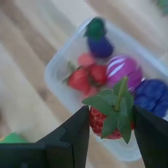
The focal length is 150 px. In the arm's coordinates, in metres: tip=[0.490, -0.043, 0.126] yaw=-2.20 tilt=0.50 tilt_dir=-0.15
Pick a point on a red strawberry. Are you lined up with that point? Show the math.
Red strawberry: at (107, 122)
Going straight down, the gripper lands at: (111, 110)
Error right in the picture ≈ -0.001 m
Error up in the picture ≈ -0.006 m
Picture right, in the arm's axes = (cos(yaw), sin(yaw)) = (cos(-2.20), sin(-2.20)) = (-0.589, -0.808)
Picture up, in the arm's axes = (-sin(yaw), cos(yaw)) = (0.808, -0.589)
Move = error right × picture right + error up × picture up = -0.001 × (-0.589, -0.808) + (-0.006) × (0.808, -0.589) = (-0.004, 0.004) m
New position = tip + move = (0.490, -0.043) + (-0.004, 0.004) = (0.486, -0.039) m
Distance to move = √((-0.004)² + 0.004²) = 0.006 m
Lined up (within 0.02 m)? 0.006 < 0.02, so yes
